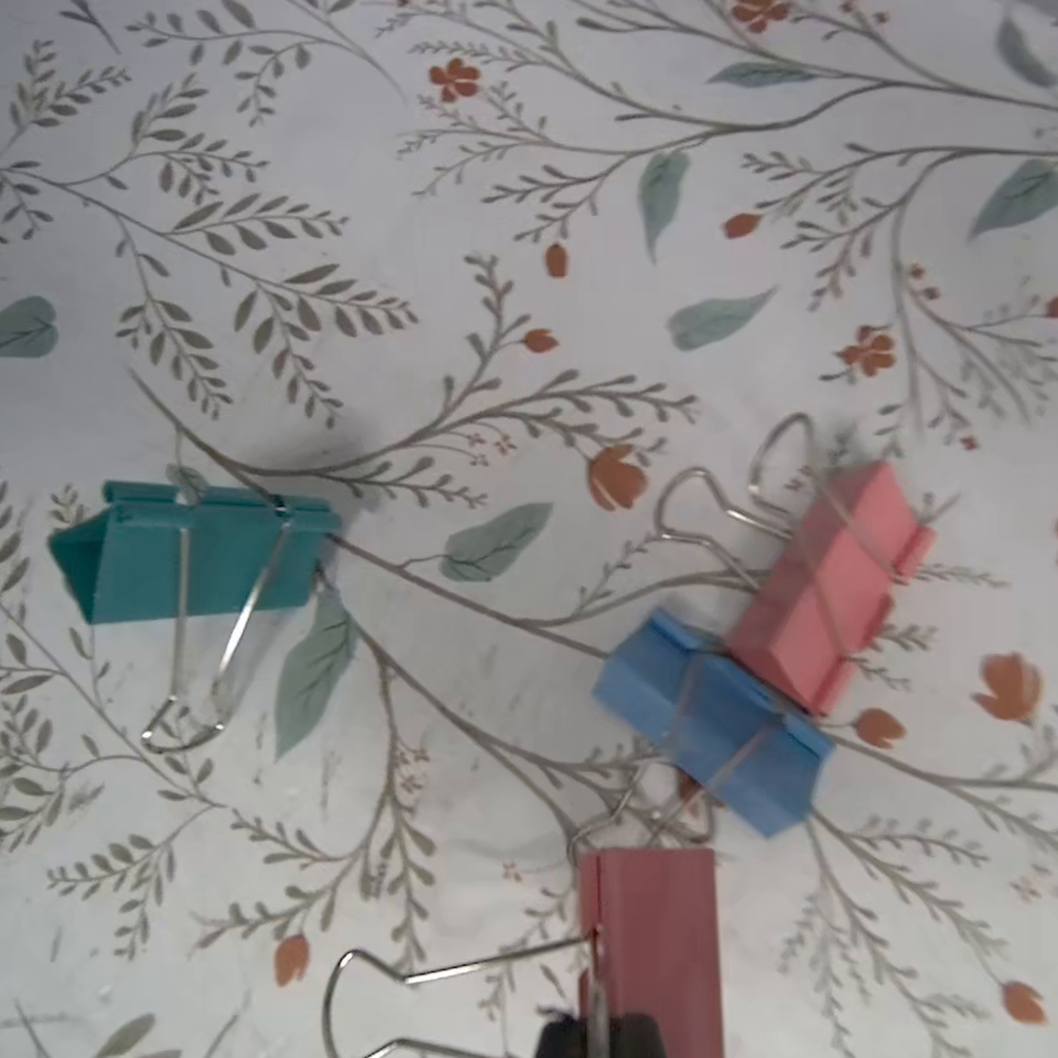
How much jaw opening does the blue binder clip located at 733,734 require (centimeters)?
Roughly 2.5 cm.

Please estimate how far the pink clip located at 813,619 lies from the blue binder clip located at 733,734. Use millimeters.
30 mm

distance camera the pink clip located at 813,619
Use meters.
I'd say 0.166 m.

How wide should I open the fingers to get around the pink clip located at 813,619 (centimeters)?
I'd say 2.9 cm.

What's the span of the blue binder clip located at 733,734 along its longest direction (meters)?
Somewhere around 0.053 m.

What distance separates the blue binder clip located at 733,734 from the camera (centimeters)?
It's 16.6 cm away.

